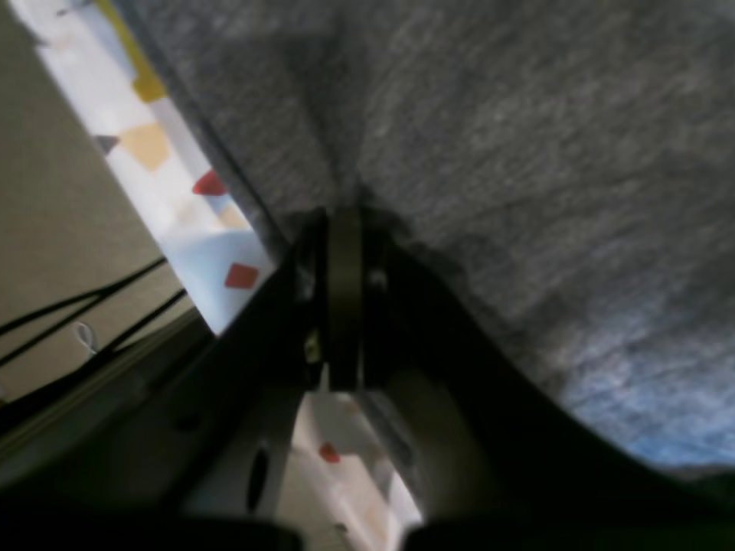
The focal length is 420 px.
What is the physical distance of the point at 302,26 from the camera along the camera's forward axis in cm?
9.5

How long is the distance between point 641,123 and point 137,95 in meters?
0.12

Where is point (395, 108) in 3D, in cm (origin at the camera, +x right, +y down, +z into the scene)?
(0.6, -3.8, 9.7)

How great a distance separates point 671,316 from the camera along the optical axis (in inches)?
4.00

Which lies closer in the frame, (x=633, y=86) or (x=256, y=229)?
(x=633, y=86)

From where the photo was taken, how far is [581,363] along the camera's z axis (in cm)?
10.8

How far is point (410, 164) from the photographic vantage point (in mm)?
100

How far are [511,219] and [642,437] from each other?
0.219 ft

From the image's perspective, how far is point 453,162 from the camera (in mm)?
98

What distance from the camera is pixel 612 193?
96 mm

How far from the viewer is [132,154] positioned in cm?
10.9

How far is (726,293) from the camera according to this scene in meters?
0.10

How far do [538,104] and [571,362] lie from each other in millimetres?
63

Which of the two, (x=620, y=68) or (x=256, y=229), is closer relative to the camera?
(x=620, y=68)

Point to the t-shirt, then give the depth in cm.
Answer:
(550, 154), 9.5 cm

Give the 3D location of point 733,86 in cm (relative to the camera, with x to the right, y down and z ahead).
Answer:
(7.3, -3.8, 8.5)
